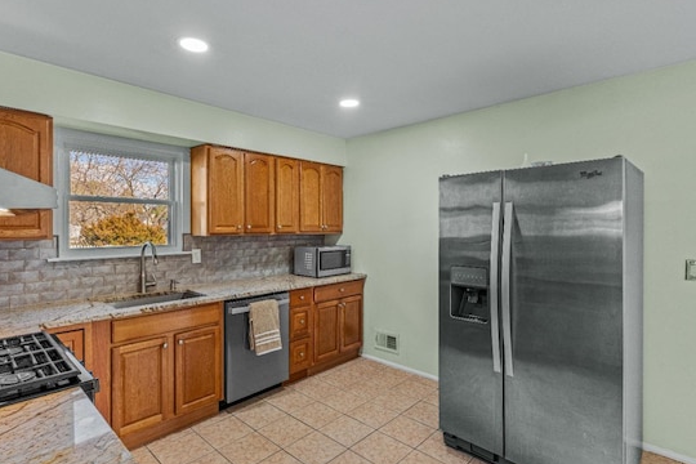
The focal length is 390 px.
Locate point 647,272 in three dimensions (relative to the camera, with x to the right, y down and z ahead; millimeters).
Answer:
(1872, 256, 2583)

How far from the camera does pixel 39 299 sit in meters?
2.49

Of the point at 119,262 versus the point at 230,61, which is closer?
the point at 230,61

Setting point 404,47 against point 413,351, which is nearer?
point 404,47

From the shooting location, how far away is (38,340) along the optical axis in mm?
1673

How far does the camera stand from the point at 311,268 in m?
3.92

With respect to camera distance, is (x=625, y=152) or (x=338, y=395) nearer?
(x=625, y=152)

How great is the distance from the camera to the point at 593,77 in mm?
2678

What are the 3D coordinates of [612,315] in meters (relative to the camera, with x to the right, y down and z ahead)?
(1.27, 0.40, 1.96)

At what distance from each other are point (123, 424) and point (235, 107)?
2407mm

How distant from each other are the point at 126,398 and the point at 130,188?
157 centimetres

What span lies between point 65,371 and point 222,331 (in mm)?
1580

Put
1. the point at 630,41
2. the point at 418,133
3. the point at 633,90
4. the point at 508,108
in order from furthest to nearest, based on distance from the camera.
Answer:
the point at 418,133
the point at 508,108
the point at 633,90
the point at 630,41

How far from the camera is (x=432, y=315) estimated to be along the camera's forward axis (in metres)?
3.66

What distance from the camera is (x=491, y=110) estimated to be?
3260mm

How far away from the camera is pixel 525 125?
10.1 ft

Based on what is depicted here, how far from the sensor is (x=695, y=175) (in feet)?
8.01

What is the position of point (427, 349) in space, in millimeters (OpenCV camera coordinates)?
(728, 1097, 3689)

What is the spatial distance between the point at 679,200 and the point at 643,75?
0.81 m

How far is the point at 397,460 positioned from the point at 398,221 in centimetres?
213

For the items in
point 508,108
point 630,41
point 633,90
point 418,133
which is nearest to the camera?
point 630,41

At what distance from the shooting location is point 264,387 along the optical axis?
315 cm

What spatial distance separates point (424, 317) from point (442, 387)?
1.17 meters
